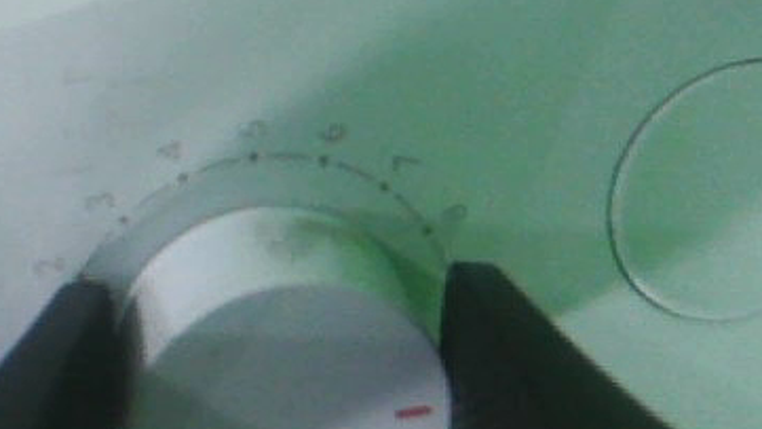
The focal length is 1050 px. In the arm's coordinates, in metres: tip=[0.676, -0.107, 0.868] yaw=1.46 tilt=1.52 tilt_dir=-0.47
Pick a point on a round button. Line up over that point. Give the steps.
Round button: at (739, 187)
Spot straight below the gripper: (259, 357)
Offset right in the image ≈ -0.009 m (measured parallel to the ground, though from here the point appears right of the landing spot)
Offset up in the image ≈ -0.008 m (measured parallel to the ground, though from here the point appears above the landing spot)
Image right, in the arm's axes = (cos(yaw), sin(yaw)) = (cos(1.46), sin(1.46)) = (0.111, 0.994)
Image up, in the arm's axes = (-sin(yaw), cos(yaw)) = (-0.994, 0.111)
Move = offset right × image right + offset up × image up = -0.009 × (0.111, 0.994) + (-0.008) × (-0.994, 0.111) = (0.007, -0.010) m
Target = tip + move = (0.676, -0.107) + (0.007, -0.010) = (0.683, -0.117) m
Distance to move = √(0.007² + (-0.010)²) = 0.012 m
Lined up before the move (within 0.02 m)? 0.012 < 0.02, so yes
